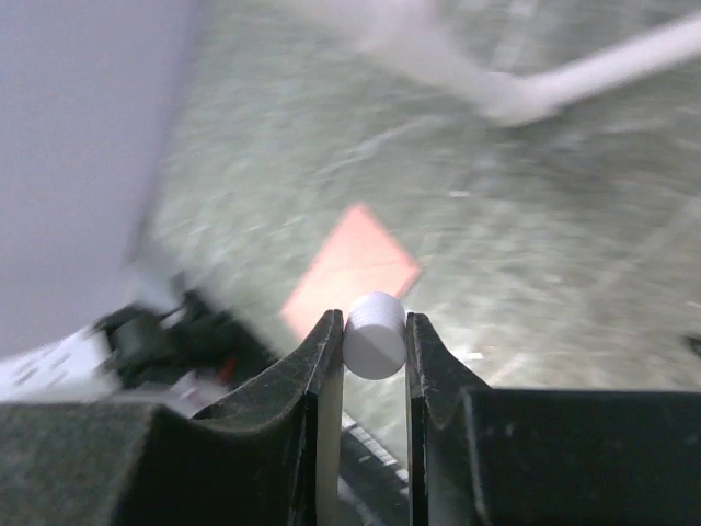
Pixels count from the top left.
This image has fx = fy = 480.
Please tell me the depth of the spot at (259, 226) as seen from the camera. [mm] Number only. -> 609
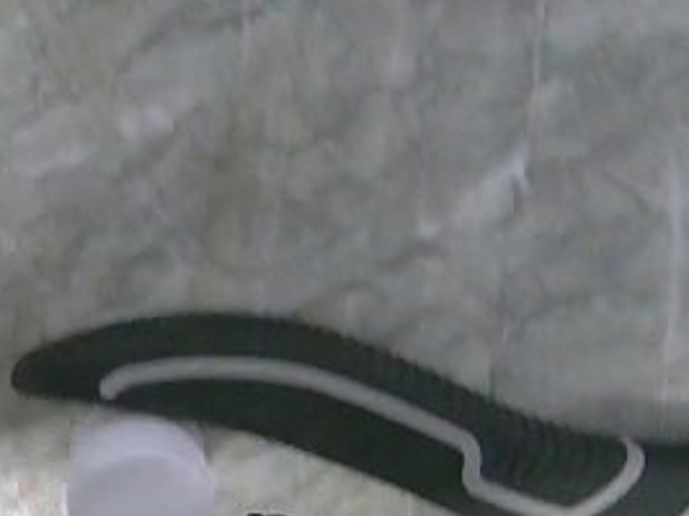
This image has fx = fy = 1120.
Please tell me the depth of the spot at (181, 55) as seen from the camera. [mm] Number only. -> 152
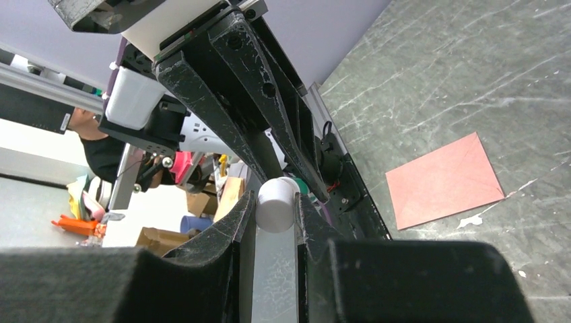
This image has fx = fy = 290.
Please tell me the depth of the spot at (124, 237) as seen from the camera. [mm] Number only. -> 2533
